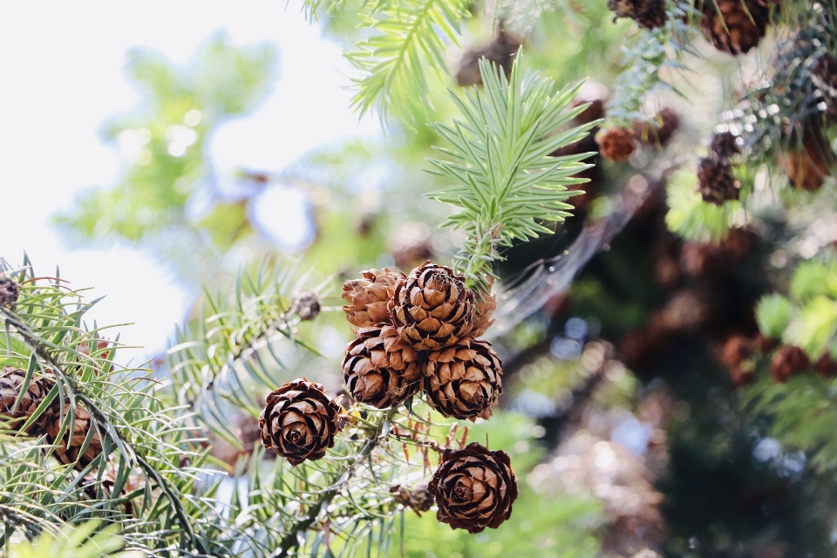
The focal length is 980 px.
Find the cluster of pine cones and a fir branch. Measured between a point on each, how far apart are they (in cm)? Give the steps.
Cluster of pine cones: pixel (420, 342), depth ≈ 35.2 cm
Fir branch: pixel (506, 164), depth ≈ 36.9 cm
Offset in the image plane ≈ 7.3 cm
Depth offset = 36.9 − 35.2 = 1.7 cm
Straight-line distance = √(offset in the image plane² + depth offset²) = √(7.3² + 1.7²) = 7.5 cm
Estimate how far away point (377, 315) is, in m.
0.377
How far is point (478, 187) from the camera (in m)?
0.371
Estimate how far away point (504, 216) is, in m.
0.370
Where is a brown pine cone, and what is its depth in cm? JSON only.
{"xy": [474, 488], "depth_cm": 35.3}
